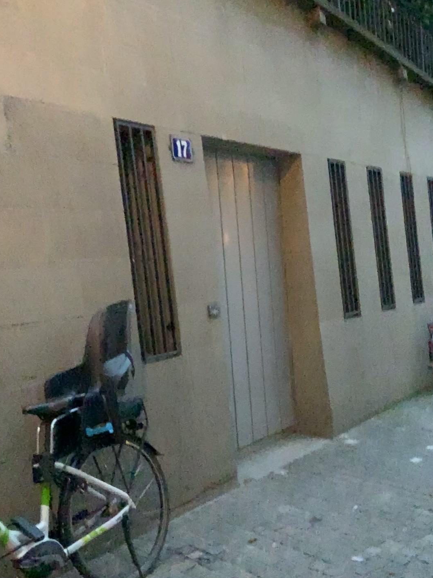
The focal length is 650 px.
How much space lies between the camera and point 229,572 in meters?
3.02

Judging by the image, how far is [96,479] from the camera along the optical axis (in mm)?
3056

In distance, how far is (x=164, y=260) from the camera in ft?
13.4

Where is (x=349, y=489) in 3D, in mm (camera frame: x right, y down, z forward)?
(822, 1238, 4034)

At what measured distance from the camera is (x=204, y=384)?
13.5 ft

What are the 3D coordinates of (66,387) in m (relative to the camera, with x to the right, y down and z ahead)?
(-0.70, 0.46, 3.07)

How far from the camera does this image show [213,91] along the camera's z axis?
15.0ft

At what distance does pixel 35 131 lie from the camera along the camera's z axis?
10.9 ft

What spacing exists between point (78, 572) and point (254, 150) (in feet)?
10.6

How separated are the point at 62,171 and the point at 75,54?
665 millimetres

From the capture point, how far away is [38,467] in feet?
9.16

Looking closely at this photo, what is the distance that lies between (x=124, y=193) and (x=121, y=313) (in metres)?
0.77

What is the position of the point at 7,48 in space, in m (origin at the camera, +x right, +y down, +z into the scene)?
(-1.02, -1.17, 3.22)

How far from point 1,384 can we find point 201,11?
2.94m

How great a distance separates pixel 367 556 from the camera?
3.11 meters

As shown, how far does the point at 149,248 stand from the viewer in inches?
157

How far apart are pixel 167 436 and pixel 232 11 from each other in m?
3.12

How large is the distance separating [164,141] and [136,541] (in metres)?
2.36
